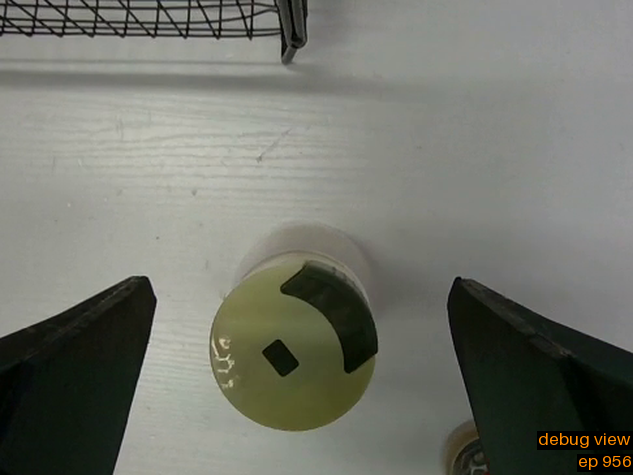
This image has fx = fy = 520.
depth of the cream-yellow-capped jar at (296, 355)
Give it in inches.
Its depth is about 5.5 inches.

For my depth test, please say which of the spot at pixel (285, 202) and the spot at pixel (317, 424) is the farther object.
The spot at pixel (285, 202), it's more distant.

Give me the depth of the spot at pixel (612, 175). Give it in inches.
Close to 9.5 inches.

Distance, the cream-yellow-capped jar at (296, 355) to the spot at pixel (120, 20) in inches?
Roughly 7.5 inches in a straight line.

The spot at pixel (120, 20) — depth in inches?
9.4 inches from the camera.

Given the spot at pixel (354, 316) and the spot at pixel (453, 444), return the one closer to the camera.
The spot at pixel (354, 316) is closest.

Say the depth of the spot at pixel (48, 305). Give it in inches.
9.8 inches.

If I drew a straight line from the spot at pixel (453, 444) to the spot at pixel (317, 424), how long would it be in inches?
Approximately 5.1 inches.

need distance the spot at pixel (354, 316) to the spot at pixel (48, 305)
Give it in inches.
Looks like 7.0 inches.

